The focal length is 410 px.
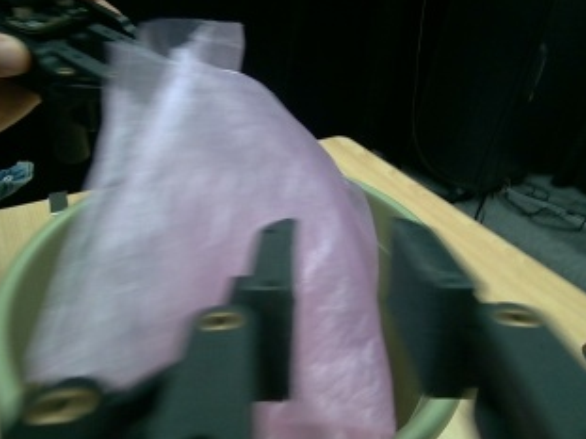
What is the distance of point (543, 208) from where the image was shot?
1873 millimetres

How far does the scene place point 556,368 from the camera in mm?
56

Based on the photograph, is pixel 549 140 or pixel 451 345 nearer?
pixel 451 345

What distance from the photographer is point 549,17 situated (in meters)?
1.330

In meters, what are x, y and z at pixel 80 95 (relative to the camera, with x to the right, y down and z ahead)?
(-0.113, -0.066, 0.221)

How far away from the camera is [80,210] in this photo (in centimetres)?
22.8

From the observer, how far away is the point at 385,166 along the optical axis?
0.714 m

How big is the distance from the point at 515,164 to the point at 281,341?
6.832 feet

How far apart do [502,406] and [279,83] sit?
5.366 feet

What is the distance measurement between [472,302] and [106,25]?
11.16 inches

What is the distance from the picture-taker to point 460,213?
614 mm

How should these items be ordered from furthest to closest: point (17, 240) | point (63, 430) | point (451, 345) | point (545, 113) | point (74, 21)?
point (545, 113) > point (17, 240) > point (74, 21) > point (451, 345) > point (63, 430)

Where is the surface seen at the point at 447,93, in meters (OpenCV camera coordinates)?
(0.607, -0.495, 1.582)

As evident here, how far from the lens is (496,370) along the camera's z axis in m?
0.061

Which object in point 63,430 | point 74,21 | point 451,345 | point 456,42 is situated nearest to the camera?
point 63,430

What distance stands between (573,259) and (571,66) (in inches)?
30.85

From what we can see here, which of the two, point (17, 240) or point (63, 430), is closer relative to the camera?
point (63, 430)

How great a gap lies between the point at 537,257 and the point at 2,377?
5.923 ft

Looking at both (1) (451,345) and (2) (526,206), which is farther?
(2) (526,206)

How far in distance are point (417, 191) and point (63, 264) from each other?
55.0 cm

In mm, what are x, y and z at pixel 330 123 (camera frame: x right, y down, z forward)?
(170, -427, 1821)

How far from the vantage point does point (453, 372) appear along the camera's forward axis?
0.252 ft

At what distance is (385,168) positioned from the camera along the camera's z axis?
710 mm
